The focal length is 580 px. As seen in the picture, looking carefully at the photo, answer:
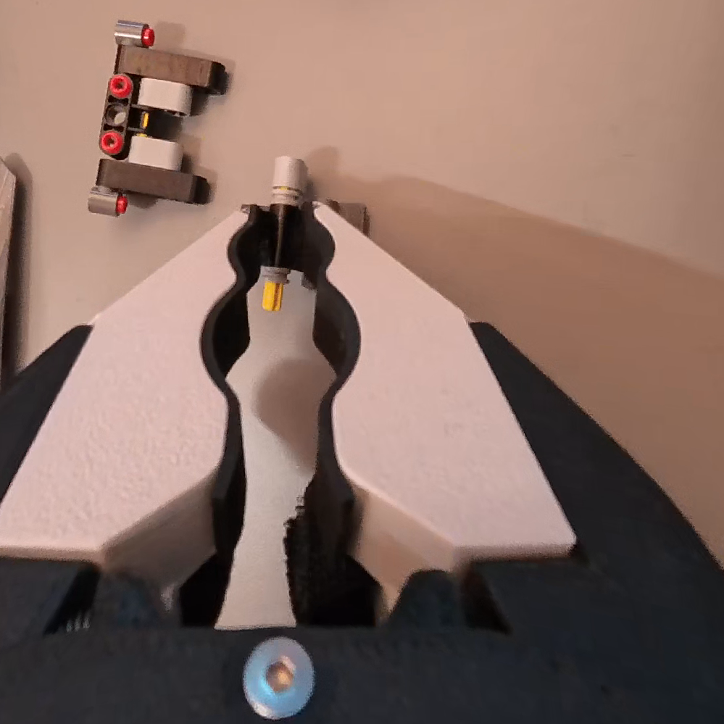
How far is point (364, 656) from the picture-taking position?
0.056m

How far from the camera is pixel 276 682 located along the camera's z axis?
56 mm

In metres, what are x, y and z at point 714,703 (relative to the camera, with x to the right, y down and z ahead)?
(0.030, 0.028, 0.061)

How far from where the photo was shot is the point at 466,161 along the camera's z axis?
15.2 centimetres

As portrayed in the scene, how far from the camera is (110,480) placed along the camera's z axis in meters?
0.069

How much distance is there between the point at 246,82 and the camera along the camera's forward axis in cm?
15.6

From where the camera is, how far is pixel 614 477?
0.078m

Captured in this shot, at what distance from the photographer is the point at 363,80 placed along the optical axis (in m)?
0.152

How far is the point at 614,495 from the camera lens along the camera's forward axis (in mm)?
76

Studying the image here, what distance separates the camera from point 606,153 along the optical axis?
14.7 centimetres
